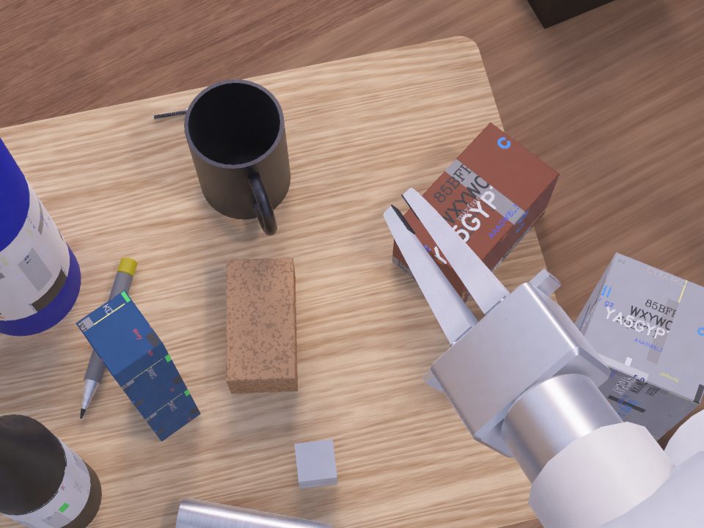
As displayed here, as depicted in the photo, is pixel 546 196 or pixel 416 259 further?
pixel 546 196

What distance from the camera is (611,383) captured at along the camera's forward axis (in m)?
0.71

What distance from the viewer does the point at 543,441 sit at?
1.761 ft

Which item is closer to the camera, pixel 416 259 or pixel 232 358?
pixel 416 259

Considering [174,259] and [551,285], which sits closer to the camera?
[551,285]

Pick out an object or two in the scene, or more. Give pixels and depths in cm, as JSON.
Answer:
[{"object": "block", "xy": [316, 463], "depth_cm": 83.5}, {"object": "mug", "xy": [240, 138], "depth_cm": 95.4}]

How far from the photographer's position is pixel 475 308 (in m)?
0.91

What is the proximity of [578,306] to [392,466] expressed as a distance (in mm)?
194

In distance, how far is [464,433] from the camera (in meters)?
0.87

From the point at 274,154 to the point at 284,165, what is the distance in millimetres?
39

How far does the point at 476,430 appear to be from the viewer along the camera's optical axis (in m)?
0.57

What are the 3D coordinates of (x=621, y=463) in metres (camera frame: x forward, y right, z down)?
(0.509, 0.119, 0.088)

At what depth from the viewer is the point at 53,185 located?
0.94 m

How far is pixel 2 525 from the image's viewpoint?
848 millimetres

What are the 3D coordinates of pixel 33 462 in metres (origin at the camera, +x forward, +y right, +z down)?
(0.704, -0.195, 0.121)

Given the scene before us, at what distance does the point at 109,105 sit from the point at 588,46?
957mm

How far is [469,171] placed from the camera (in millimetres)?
862

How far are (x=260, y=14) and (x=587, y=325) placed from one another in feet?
4.02
